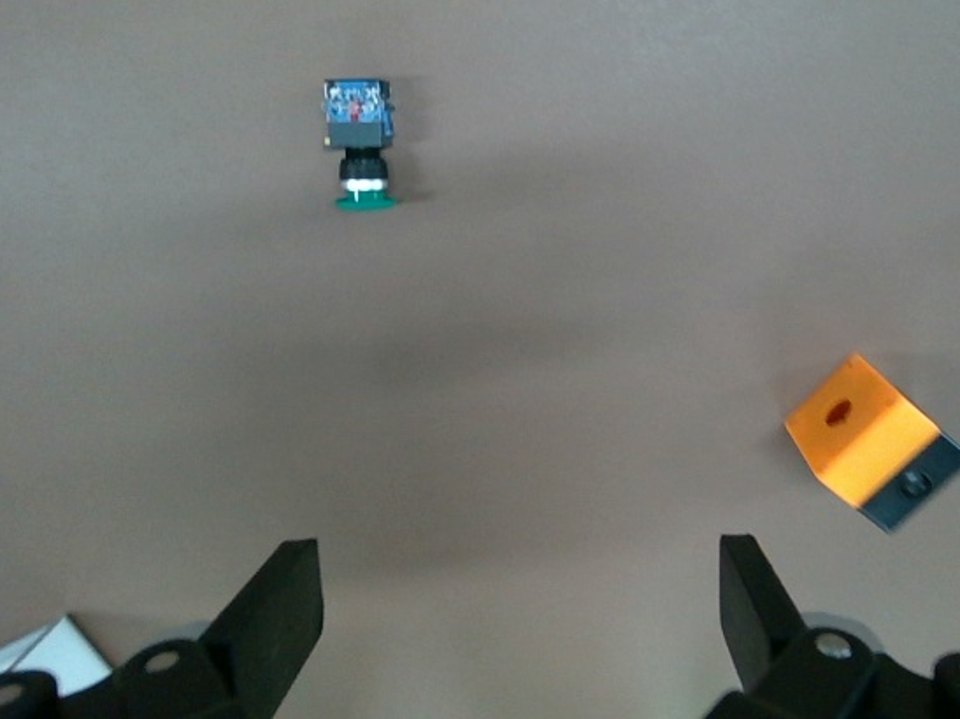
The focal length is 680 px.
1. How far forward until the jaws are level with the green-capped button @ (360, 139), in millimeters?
Approximately 260 mm.
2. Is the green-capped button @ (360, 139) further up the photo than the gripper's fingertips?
Yes.
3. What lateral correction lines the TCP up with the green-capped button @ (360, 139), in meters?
0.110 m left.
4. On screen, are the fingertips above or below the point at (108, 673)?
Above.
